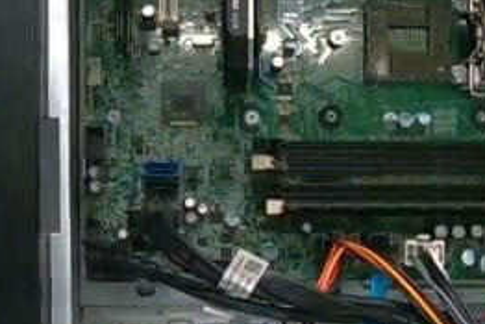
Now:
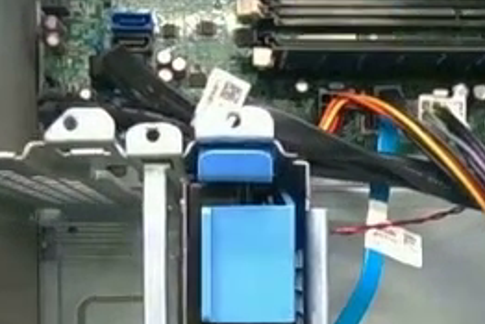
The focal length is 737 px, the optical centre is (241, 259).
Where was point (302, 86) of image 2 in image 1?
[307, 227]
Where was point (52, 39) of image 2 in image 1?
[94, 186]
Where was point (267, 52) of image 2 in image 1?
[278, 203]
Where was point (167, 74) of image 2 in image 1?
[193, 217]
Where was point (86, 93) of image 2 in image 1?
[122, 233]
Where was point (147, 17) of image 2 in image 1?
[174, 166]
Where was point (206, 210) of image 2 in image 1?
out of view
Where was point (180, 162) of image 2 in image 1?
out of view
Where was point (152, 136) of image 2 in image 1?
out of view
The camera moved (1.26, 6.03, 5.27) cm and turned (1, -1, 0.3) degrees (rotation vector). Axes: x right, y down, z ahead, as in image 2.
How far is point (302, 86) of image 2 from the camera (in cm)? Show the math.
Same point in image 1: (307, 227)
Lens distortion: small
Corrected for the turn = (307, 227) rotated by (-1, 1, -0.3) degrees = (320, 239)
Disparity in y = 239 - 86 = 153 px
Pixels from centre = 239 - 259 = -20 px
Depth = (focal length * move down - pixels from centre * move ahead) / disparity = (737 * 6.03 - (-20) * 5.27) / 153 = (4444.11 - (-105.4)) / 153 = 4549.51 / 153 = 29.7 cm
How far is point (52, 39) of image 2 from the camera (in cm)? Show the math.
Same point in image 1: (94, 186)
Lens distortion: small
Corrected for the turn = (94, 186) rotated by (-1, 1, -0.3) degrees = (107, 200)
Disparity in y = 200 - 39 = 161 px
Pixels from centre = 200 - 259 = -59 px
Depth = (focal length * move down - pixels from centre * move ahead) / disparity = (737 * 6.03 - (-59) * 5.27) / 161 = (4444.11 - (-310.93)) / 161 = 4755.04 / 161 = 29.5 cm
